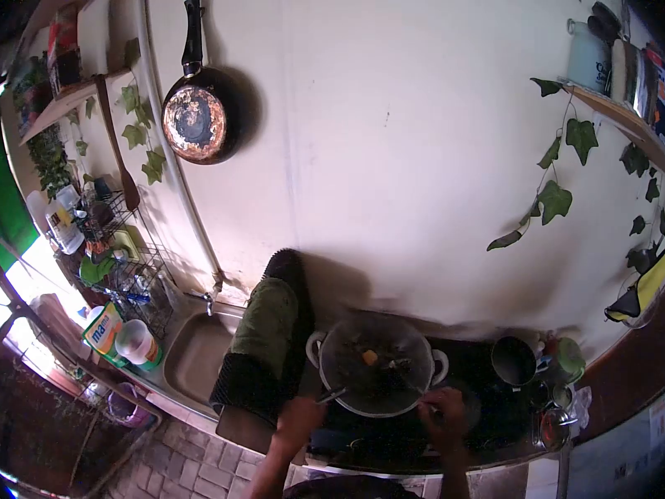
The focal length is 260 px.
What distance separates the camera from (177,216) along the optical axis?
648mm

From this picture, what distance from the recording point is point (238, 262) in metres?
0.736

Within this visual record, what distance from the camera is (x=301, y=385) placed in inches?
19.76

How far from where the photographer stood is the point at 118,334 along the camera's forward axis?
609 mm

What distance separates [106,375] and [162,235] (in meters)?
1.064

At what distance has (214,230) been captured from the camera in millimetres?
667

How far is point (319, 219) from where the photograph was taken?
0.571 meters

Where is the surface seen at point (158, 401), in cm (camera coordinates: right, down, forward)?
(-92.8, 80.4, 94.5)

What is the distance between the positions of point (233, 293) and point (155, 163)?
53.3 centimetres

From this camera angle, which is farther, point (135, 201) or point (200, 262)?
point (200, 262)

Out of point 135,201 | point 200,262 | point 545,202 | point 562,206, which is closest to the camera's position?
point 562,206

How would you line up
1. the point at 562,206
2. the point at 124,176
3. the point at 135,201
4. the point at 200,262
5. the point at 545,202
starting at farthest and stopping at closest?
the point at 200,262
the point at 135,201
the point at 124,176
the point at 545,202
the point at 562,206

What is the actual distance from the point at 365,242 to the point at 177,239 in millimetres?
599

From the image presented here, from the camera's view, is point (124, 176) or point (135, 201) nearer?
point (124, 176)

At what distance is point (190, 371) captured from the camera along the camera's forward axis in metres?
0.845

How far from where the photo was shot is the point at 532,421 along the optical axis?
498mm

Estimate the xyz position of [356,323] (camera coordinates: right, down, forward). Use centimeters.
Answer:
(7.0, 21.3, 71.0)

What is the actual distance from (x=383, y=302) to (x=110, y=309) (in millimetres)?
936

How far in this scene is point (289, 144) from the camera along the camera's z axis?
45.8cm

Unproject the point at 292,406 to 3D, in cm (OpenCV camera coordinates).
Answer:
(-8.1, 32.4, 45.4)

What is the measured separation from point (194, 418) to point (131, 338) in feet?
2.070

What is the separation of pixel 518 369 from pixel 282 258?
0.781 metres
